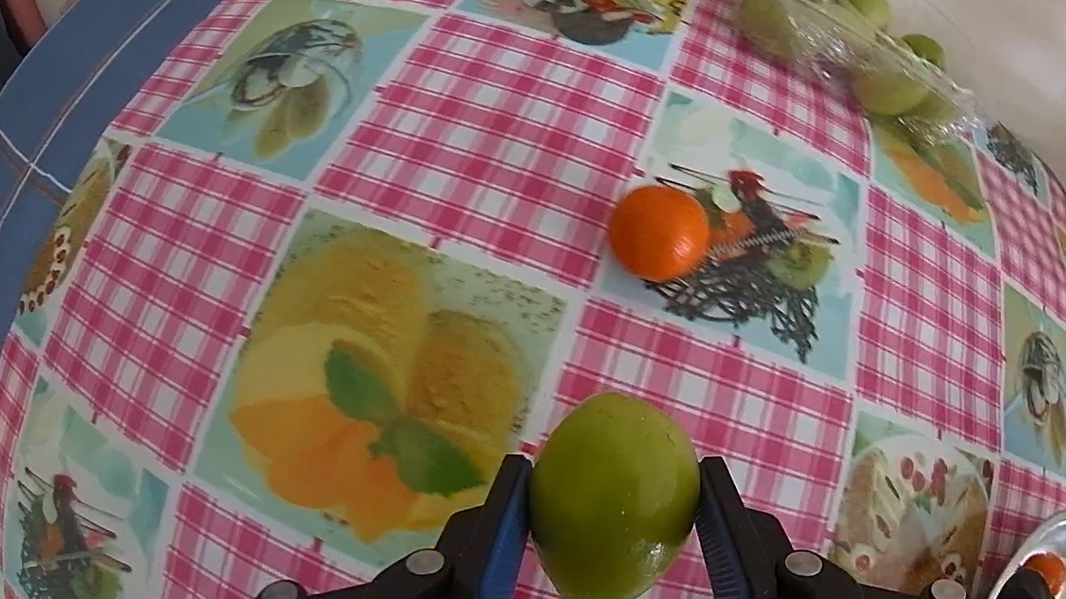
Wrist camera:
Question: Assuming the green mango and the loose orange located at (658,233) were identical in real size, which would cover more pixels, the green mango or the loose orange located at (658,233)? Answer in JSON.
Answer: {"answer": "the green mango"}

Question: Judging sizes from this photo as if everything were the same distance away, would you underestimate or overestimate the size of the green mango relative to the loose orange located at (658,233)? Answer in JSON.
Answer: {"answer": "overestimate"}

